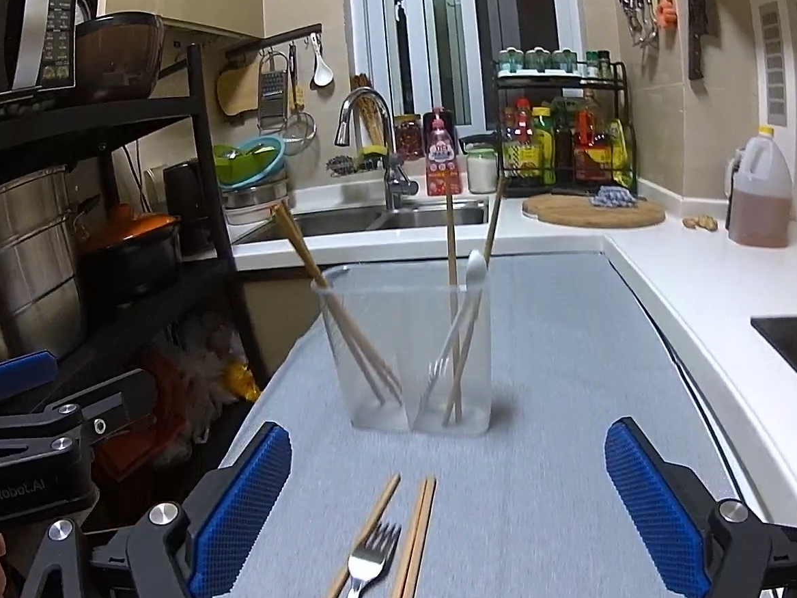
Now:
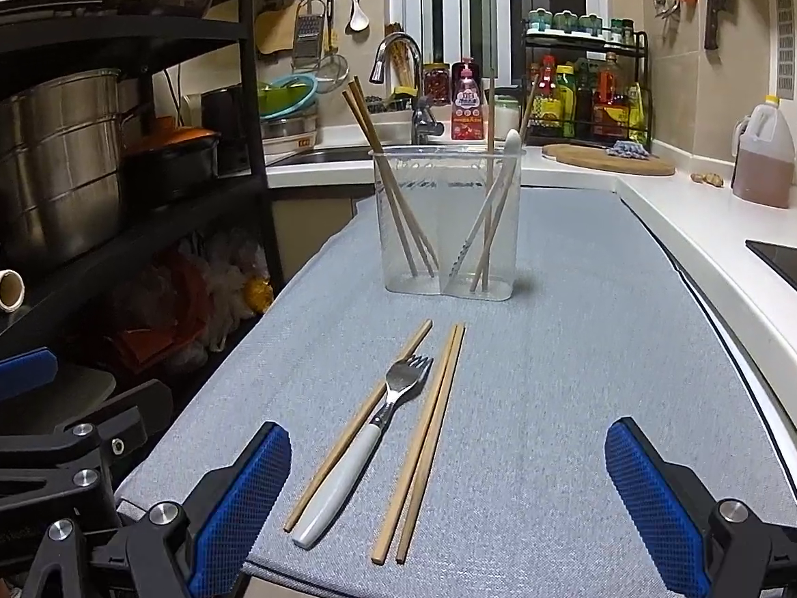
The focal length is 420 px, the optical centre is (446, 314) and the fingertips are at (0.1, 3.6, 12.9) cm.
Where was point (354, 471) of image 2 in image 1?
out of view
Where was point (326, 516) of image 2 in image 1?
out of view
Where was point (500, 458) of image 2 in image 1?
out of view
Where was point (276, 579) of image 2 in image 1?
out of view
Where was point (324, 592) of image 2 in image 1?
out of view
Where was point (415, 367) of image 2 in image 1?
[379, 547]
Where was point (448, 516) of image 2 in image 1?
out of view
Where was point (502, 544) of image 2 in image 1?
out of view
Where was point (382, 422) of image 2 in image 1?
out of view
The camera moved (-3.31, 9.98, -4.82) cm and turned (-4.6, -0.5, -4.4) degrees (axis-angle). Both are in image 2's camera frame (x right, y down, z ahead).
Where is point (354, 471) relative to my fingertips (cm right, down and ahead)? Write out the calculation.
In image 1: out of view, so can't triangulate
Depth by eye ≈ 24.0 cm
Right of the camera ≈ -5.6 cm
Down from the camera ≈ 9.6 cm
From the fingertips = (right, down, depth) - fingertips = (-5.6, 9.6, 24.0) - (0.1, 3.6, 12.9) = (-5.7, 6.0, 11.1) cm
Between the fingers? no
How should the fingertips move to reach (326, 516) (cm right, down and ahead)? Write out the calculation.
In image 1: out of view, so can't triangulate
Depth by eye ≈ 21.1 cm
Right of the camera ≈ -6.8 cm
Down from the camera ≈ 11.4 cm
From the fingertips = (right, down, depth) - fingertips = (-6.8, 11.4, 21.1) - (0.1, 3.6, 12.9) = (-6.9, 7.8, 8.2) cm
Between the fingers? no
